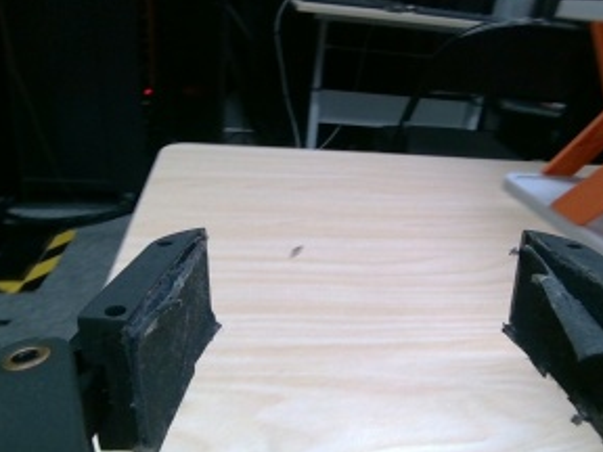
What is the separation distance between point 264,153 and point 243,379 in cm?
31.4

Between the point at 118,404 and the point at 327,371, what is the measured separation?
158 millimetres

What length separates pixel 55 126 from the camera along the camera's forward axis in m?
1.575

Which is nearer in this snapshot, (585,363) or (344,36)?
(585,363)

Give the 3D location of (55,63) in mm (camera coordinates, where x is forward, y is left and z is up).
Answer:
(1489, 779, 515)

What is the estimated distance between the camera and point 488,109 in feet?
6.586

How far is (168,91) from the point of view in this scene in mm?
1953

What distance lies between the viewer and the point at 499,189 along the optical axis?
45.0cm

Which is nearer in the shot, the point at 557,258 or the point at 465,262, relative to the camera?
the point at 557,258

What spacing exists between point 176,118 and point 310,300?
185.5cm

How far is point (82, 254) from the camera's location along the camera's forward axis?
1.451 metres

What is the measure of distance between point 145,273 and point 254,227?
10.14 inches

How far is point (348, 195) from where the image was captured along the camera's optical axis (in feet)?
1.320

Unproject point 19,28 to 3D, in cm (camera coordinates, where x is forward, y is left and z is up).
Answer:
(142.7, 85.2, 59.9)

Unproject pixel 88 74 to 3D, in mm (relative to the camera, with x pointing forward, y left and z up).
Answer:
(1518, 688, 492)

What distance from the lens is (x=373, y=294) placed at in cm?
27.4

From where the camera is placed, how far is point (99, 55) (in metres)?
1.497

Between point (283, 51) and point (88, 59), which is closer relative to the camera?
point (88, 59)

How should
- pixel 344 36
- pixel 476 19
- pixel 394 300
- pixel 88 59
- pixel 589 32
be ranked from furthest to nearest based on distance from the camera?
pixel 344 36 > pixel 476 19 > pixel 88 59 > pixel 589 32 > pixel 394 300

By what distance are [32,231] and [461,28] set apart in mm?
1596

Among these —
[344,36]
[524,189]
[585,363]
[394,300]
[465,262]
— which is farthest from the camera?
[344,36]

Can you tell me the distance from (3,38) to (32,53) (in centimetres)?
8.6

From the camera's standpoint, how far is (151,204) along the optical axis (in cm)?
35.7
